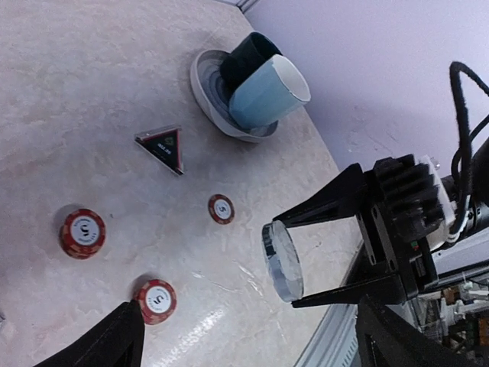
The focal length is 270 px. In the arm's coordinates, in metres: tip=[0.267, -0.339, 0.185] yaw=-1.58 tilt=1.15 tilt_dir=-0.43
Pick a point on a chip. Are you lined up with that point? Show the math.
Chip: pixel (157, 296)
Where the gripper would land if it went straight down: (118, 315)
Offset right in the picture ~ 0.033 m
Offset up in the picture ~ 0.023 m
Picture right, in the arm's axes = (cos(yaw), sin(yaw)) = (cos(-1.58), sin(-1.58)) = (-0.009, -1.000)
Picture up, in the arm's axes = (-sin(yaw), cos(yaw)) = (1.000, -0.009)
Move = offset right * picture right + offset up * picture up = 0.033 * (-0.009, -1.000) + 0.023 * (1.000, -0.009) = (0.023, -0.033) m
Goal = tip + move = (0.267, -0.339) + (0.023, -0.033) = (0.290, -0.372) m
Length of the move = sqrt(0.023**2 + (-0.033)**2) = 0.040 m
Lined up (within 0.02 m)? 0.040 >= 0.02, so no
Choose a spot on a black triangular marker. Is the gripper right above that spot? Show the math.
Black triangular marker: pixel (162, 141)
Where the gripper would land if it went straight down: (118, 315)
Offset right in the picture ~ 0.017 m
Offset up in the picture ~ 0.199 m
Picture right, in the arm's axes = (cos(yaw), sin(yaw)) = (cos(-1.58), sin(-1.58)) = (-0.009, -1.000)
Picture up, in the arm's axes = (-sin(yaw), cos(yaw)) = (1.000, -0.009)
Move = offset right * picture right + offset up * picture up = 0.017 * (-0.009, -1.000) + 0.199 * (1.000, -0.009) = (0.199, -0.019) m
Goal = tip + move = (0.267, -0.339) + (0.199, -0.019) = (0.466, -0.358) m
Length of the move = sqrt(0.199**2 + (-0.019)**2) = 0.200 m
Lined up (within 0.02 m)? 0.200 >= 0.02, so no
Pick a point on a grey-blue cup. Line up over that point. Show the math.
Grey-blue cup: pixel (276, 89)
Where the gripper would land if it went straight down: (118, 315)
Offset right in the picture ~ 0.116 m
Offset up in the picture ~ 0.275 m
Picture right, in the arm's axes = (cos(yaw), sin(yaw)) = (cos(-1.58), sin(-1.58)) = (-0.009, -1.000)
Picture up, in the arm's axes = (-sin(yaw), cos(yaw)) = (1.000, -0.009)
Move = offset right * picture right + offset up * picture up = 0.116 * (-0.009, -1.000) + 0.275 * (1.000, -0.009) = (0.274, -0.118) m
Goal = tip + move = (0.267, -0.339) + (0.274, -0.118) = (0.541, -0.457) m
Length of the move = sqrt(0.274**2 + (-0.118)**2) = 0.298 m
Lined up before moving (within 0.02 m)? 0.298 >= 0.02, so no
